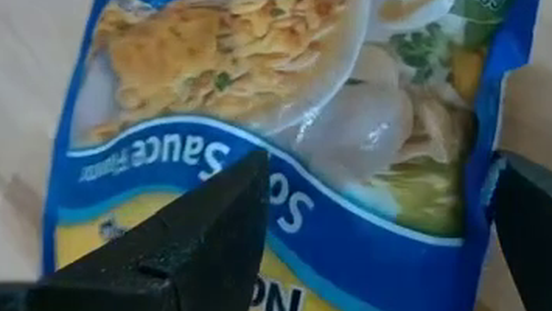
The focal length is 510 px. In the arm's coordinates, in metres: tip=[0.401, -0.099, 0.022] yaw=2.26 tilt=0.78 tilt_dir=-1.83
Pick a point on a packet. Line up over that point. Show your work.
Packet: at (293, 111)
Spot straight below the gripper: (392, 178)
Offset right in the image ~ -0.016 m
Offset up in the image ~ 0.014 m
Image right, in the arm's axes = (cos(yaw), sin(yaw)) = (cos(2.26), sin(2.26)) = (-0.636, 0.772)
Image up, in the arm's axes = (-sin(yaw), cos(yaw)) = (-0.772, -0.636)
Move = offset right * image right + offset up * image up = -0.016 * (-0.636, 0.772) + 0.014 * (-0.772, -0.636) = (-0.001, -0.021) m
Goal = tip + move = (0.401, -0.099) + (-0.001, -0.021) = (0.400, -0.120) m
Distance to move = sqrt((-0.001)**2 + (-0.021)**2) = 0.021 m
Already lined up (within 0.02 m)? 0.021 >= 0.02, so no
